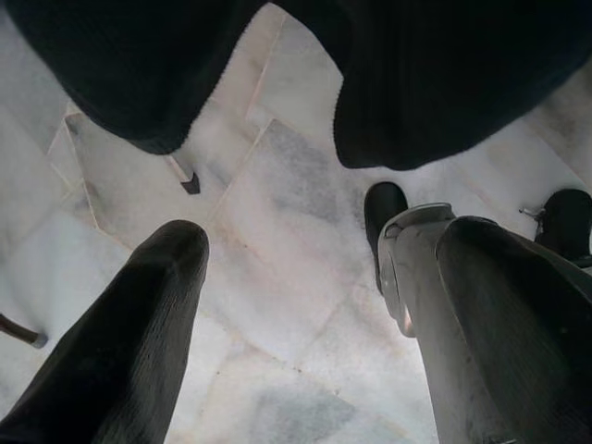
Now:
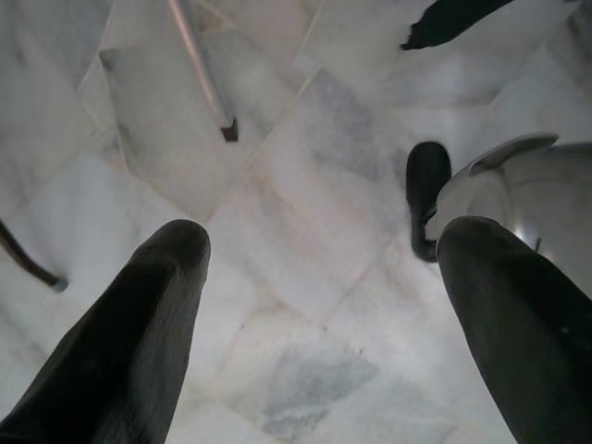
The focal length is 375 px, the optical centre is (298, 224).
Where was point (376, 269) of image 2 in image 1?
[344, 309]
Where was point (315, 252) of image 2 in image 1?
[283, 295]
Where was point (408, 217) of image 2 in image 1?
[370, 257]
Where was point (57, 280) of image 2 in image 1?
[36, 337]
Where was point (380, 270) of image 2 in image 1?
[348, 310]
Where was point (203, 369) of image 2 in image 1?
[184, 416]
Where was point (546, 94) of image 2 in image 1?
hidden
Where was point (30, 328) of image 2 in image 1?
[14, 385]
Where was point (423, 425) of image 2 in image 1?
out of view
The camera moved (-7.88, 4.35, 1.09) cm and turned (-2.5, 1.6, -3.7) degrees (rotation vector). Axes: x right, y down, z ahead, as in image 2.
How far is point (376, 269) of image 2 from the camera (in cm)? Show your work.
Same point in image 1: (344, 309)
Lens distortion: small
Corrected for the turn = (344, 309) rotated by (2.5, -1.6, 3.7) degrees = (328, 294)
Shift in x = 328 - 376 = -48 px
Pixels from centre = 328 - 298 = 30 px
Depth = (focal length * move right - pixels from centre * move ahead) / shift = (375 * (-7.88) - 30 * 1.09) / (-48) = (-2955 - 32.7) / (-48) = -2987.7 / (-48) = 62.2 cm
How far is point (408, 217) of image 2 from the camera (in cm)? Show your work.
Same point in image 1: (370, 257)
Lens distortion: small
Corrected for the turn = (370, 257) rotated by (2.5, -1.6, 3.7) degrees = (357, 245)
Shift in x = 357 - 408 = -51 px
Pixels from centre = 357 - 298 = 59 px
Depth = (focal length * move right - pixels from centre * move ahead) / shift = (375 * (-7.88) - 59 * 1.09) / (-51) = (-2955 - 64.31) / (-51) = -3019.31 / (-51) = 59.2 cm
